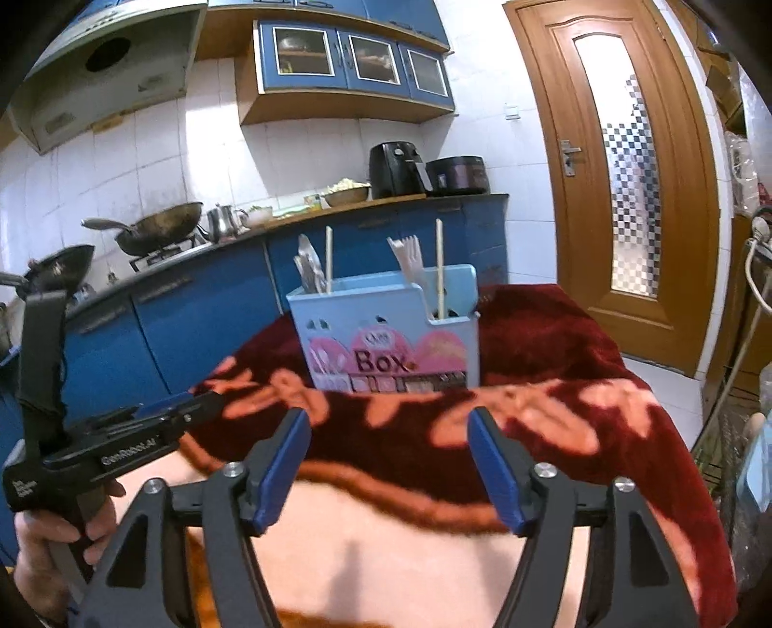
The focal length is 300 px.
Query: Tell which is farther away: the blue utensil box @ (368, 336) or the black air fryer @ (398, 171).
Result: The black air fryer
Query: Determine whether the blue utensil box @ (368, 336) is wider than 0.052 metres. (Y/N)
Result: Y
Query: Camera-to-wok @ (167, 227) range? A rough figure will do.
Result: Approximately 0.63 metres
